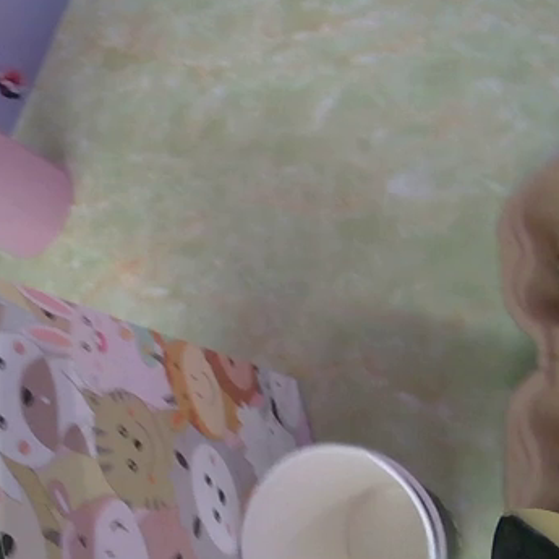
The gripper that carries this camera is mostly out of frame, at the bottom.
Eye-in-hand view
The lateral move that lines the hand up with the lidless paper cup located at (345, 553) is 6.2 cm to the right.
In my own camera frame, to point at the lidless paper cup located at (345, 553) I have to go down.
The along-axis distance from the fingertips to the lidless paper cup located at (345, 553) works out to 20.1 cm.
